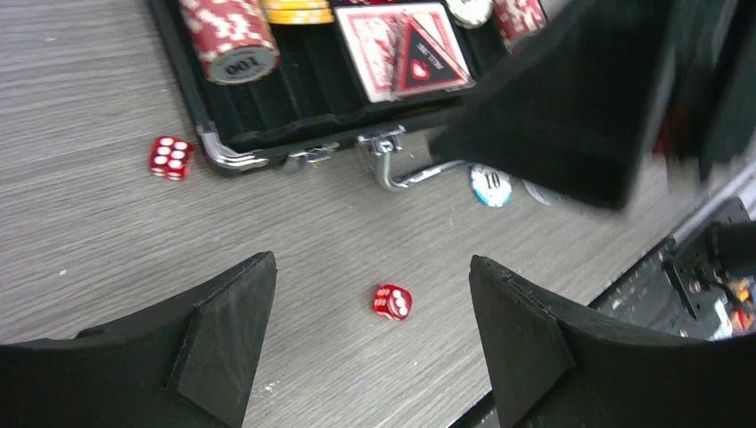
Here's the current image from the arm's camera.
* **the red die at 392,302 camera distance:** 22.9cm
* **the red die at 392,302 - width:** 2.2cm
